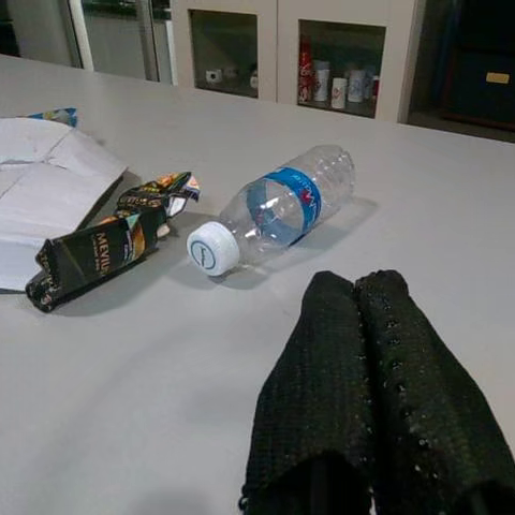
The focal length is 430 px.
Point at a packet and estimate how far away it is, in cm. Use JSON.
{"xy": [77, 262], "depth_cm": 22.9}
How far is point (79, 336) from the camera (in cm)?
21.6
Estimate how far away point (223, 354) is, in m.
0.214
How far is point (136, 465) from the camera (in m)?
0.161
